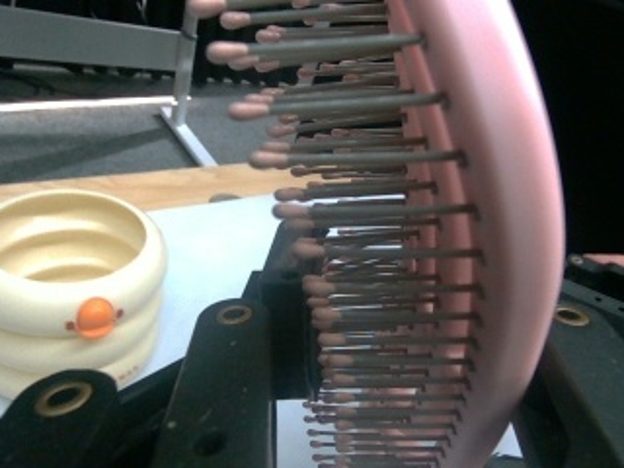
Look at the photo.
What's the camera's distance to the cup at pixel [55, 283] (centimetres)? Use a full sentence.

The z-distance from the camera to the cup at pixel [55, 283] is 21.3 centimetres.

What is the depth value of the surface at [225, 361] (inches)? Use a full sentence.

The z-distance from the camera to the surface at [225, 361] is 2.5 inches.

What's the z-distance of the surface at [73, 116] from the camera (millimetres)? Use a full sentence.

The camera is separated from the surface at [73, 116] by 1691 millimetres.

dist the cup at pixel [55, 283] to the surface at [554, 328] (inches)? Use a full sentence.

The distance from the cup at pixel [55, 283] to the surface at [554, 328] is 8.7 inches.

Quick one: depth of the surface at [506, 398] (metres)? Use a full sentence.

The distance between the lens and the surface at [506, 398] is 0.065 metres.

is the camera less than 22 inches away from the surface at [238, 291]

yes

